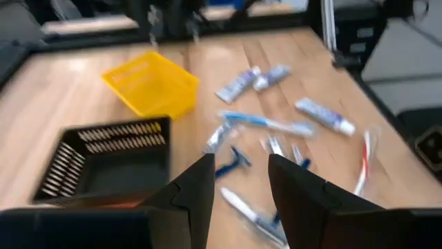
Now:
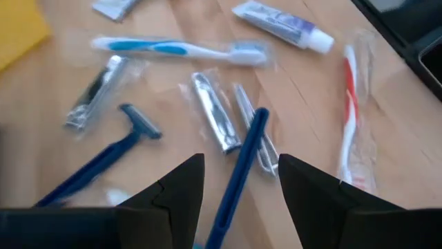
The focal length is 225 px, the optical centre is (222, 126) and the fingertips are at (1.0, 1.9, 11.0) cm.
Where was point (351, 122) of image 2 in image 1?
[362, 175]
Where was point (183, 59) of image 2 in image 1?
[263, 128]
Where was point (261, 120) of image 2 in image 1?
[306, 164]
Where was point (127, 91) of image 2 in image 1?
[233, 140]
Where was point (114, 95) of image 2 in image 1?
[226, 141]
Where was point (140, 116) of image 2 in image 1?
[241, 153]
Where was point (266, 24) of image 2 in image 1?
[315, 115]
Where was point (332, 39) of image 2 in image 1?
[354, 128]
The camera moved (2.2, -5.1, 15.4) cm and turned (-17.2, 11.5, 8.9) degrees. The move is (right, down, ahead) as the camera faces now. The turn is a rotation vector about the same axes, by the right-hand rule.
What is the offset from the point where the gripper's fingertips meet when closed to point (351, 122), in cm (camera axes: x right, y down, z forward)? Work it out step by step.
Same point in image 1: (362, 175)
Lens distortion: small
Corrected for the turn = (362, 175) rotated by (17.2, -11.5, -8.9) degrees = (305, 89)
Parallax in x = 305 − 351 = -46 px
Pixels from centre = 305 − 222 = 83 px
Depth = (focal length × move right − pixels from centre × move ahead) / parallax = (225 × 2.2 − 83 × 15.4) / (-46) = (495 − 1278.2) / (-46) = -783.2 / (-46) = 17.0 cm
Right of the camera = (x − centre x) × depth / focal length = (351 − 222) × 17.0 / 225 = 9.7 cm
Down from the camera = (y − centre y) × depth / focal length = (122 − 126) × 17.0 / 225 = -0.3 cm
Offset = (right, down, depth) − fingertips = (9.7, -0.3, 17.0) − (1.0, 1.9, 11.0) = (8.7, -2.2, 6.0) cm
If I closed now, would that point be between the fingertips? no
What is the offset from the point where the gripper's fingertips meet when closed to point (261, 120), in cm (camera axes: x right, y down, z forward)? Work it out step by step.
Same point in image 1: (306, 164)
Lens distortion: small
Corrected for the turn = (306, 164) rotated by (17.2, -11.5, -8.9) degrees = (257, 86)
Parallax in y = 86 − 120 = -34 px
Pixels from centre = 86 − 126 = -40 px
Depth = (focal length × move down − pixels from centre × move ahead) / parallax = (225 × (-5.1) − (-40) × 15.4) / (-34) = (-1147.5 − (-616)) / (-34) = -531.5 / (-34) = 15.6 cm
Right of the camera = (x − centre x) × depth / focal length = (261 − 222) × 15.6 / 225 = 2.7 cm
Down from the camera = (y − centre y) × depth / focal length = (120 − 126) × 15.6 / 225 = -0.4 cm
Offset = (right, down, depth) − fingertips = (2.7, -0.4, 15.6) − (1.0, 1.9, 11.0) = (1.7, -2.3, 4.6) cm
If I closed now, would that point be between the fingertips? no
